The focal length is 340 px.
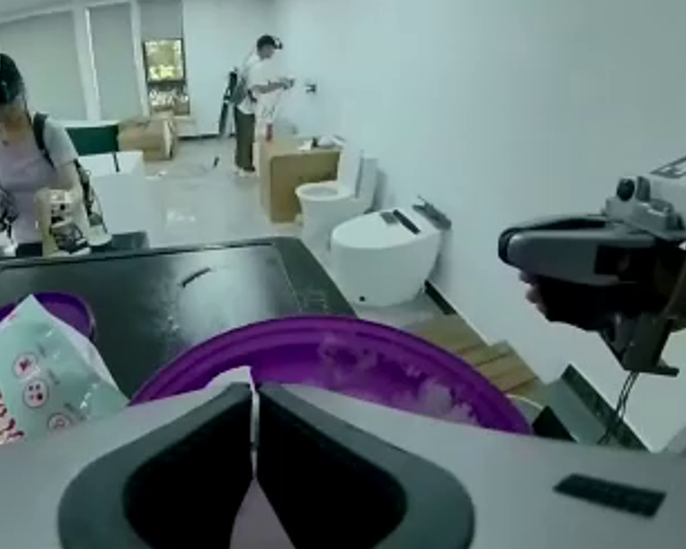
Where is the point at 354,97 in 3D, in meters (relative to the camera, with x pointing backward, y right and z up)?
(-2.771, 0.160, 1.554)

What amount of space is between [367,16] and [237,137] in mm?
1946

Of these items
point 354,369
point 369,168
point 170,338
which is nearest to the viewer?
point 354,369

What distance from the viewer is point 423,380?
171 mm

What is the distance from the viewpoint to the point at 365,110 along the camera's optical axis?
8.732 ft

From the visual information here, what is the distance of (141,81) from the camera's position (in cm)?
379.6

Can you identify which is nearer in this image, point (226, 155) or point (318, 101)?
point (318, 101)

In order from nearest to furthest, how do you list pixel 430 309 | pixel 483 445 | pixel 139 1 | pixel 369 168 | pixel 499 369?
pixel 483 445 → pixel 499 369 → pixel 430 309 → pixel 369 168 → pixel 139 1

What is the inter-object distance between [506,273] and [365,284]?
778 mm

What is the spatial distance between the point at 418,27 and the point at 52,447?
2.483 meters

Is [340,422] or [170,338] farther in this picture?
[170,338]

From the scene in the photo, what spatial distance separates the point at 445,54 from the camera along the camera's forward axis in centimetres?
174.9

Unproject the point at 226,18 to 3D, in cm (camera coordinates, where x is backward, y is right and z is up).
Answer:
(-381.5, -150.4, 372.3)

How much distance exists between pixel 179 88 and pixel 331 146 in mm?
3074

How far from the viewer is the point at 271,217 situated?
2.914 m

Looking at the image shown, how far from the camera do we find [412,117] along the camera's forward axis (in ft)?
7.093

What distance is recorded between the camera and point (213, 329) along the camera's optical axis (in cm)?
37.1

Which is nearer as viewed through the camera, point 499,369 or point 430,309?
point 499,369

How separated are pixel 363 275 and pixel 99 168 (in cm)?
230.0

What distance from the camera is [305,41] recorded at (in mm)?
3459

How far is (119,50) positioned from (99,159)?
2.758 meters

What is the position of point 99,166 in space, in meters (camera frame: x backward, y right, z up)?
(-2.235, -2.025, 0.886)

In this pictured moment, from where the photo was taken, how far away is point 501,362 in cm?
163.4
